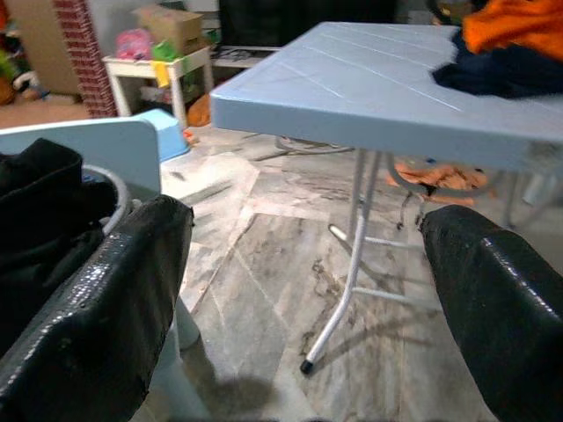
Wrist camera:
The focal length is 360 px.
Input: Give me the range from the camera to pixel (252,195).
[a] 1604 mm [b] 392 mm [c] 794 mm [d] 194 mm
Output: a
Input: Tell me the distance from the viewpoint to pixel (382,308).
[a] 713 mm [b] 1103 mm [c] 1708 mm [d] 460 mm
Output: b
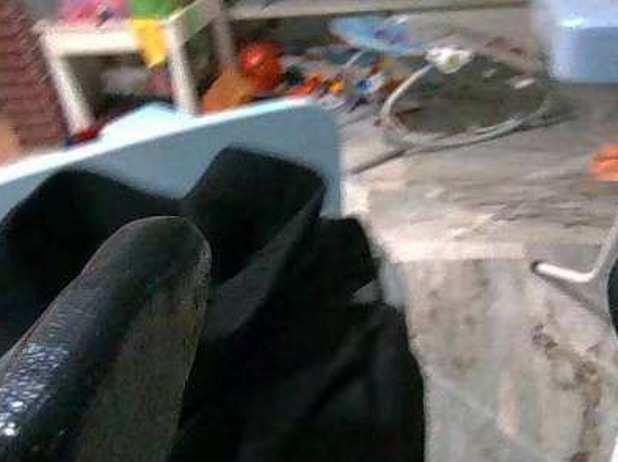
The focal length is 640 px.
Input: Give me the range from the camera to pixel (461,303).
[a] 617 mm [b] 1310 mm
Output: b
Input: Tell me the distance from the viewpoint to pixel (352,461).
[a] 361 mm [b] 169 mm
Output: a
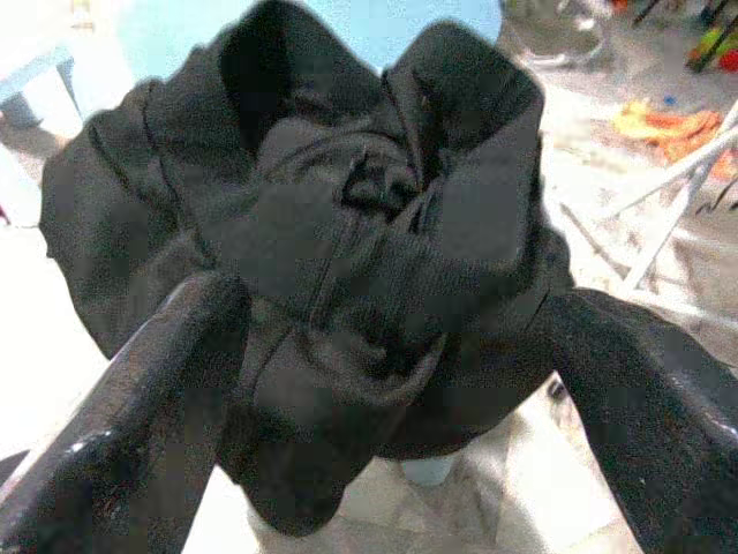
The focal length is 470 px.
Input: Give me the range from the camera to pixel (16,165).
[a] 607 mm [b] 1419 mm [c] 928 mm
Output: c
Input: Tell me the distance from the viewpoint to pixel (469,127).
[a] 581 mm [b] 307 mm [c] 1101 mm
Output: b
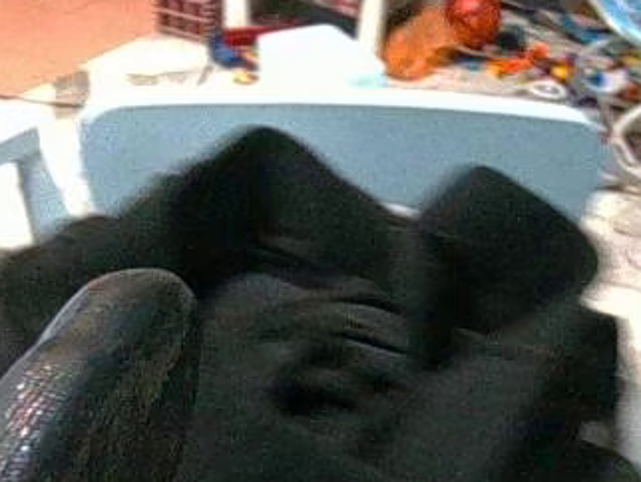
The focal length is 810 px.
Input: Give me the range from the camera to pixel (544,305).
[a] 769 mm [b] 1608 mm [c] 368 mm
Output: c
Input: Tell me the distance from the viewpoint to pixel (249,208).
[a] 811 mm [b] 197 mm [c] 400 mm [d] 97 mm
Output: c
